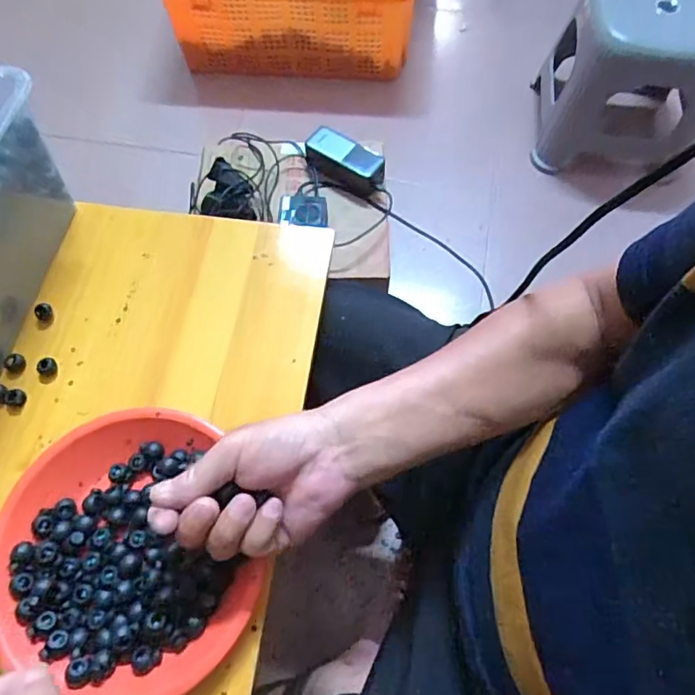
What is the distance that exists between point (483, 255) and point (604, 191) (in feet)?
1.27

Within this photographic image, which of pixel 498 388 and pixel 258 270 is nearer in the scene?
pixel 498 388

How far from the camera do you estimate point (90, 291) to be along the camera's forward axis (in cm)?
48.9

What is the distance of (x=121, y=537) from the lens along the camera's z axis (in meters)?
0.40

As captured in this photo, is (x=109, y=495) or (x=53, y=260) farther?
(x=53, y=260)

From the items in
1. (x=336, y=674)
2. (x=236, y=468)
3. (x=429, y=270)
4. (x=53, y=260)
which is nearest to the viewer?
(x=236, y=468)

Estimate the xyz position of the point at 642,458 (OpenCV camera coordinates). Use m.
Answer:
(0.156, 0.058, 0.287)

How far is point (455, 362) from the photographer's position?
1.240ft

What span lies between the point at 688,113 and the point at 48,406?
1267 mm

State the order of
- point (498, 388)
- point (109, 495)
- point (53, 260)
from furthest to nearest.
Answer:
point (53, 260)
point (109, 495)
point (498, 388)

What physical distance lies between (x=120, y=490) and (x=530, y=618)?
0.30m

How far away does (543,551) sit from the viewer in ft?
1.09

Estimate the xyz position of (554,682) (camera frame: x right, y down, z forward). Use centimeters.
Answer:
(11.9, 19.1, 32.0)

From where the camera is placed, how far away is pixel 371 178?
0.82m

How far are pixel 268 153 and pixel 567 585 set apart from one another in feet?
2.49

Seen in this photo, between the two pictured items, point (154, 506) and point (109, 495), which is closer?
point (154, 506)

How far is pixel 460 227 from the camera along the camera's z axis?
110.0 centimetres

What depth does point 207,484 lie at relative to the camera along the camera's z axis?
33.3 cm

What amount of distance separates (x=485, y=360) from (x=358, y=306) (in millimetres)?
193

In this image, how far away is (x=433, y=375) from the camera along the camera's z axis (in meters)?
0.37

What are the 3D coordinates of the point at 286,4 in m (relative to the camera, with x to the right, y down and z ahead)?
(-0.132, -0.738, 1.086)

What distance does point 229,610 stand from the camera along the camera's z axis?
38.0 centimetres

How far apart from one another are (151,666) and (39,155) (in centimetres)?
41.6
